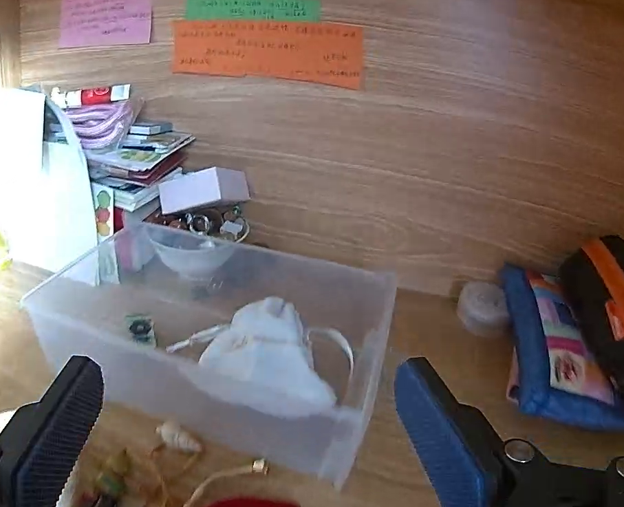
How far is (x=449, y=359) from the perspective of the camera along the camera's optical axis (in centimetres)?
37.5

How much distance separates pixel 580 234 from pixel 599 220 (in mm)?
28

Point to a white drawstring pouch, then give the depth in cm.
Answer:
[267,359], 27.8 cm

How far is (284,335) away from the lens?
28.9 centimetres

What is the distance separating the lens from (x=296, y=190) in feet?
1.50

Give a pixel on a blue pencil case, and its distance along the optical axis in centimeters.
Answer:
(562, 353), 29.1 centimeters

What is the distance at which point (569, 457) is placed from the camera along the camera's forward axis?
0.27 m

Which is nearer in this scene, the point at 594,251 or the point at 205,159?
the point at 594,251

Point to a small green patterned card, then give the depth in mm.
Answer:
[141,327], 341 mm

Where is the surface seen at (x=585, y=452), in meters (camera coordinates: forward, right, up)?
(0.274, 0.237, -0.162)

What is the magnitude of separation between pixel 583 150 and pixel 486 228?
13.7 cm

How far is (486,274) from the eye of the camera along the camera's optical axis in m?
0.44

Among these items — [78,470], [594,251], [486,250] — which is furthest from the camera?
[486,250]

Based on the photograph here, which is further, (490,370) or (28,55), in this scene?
(28,55)

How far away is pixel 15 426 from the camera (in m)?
0.07

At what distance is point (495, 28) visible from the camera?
337 millimetres

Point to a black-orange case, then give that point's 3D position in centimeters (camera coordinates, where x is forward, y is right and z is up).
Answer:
[610, 305], at (28.1, 24.5, -4.0)

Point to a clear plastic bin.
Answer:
[342, 428]

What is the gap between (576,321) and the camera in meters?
0.32

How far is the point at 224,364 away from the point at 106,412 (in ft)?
0.32

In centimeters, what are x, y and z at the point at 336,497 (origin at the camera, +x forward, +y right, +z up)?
(24.0, 2.1, -15.4)

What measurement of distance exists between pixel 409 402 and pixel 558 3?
403mm
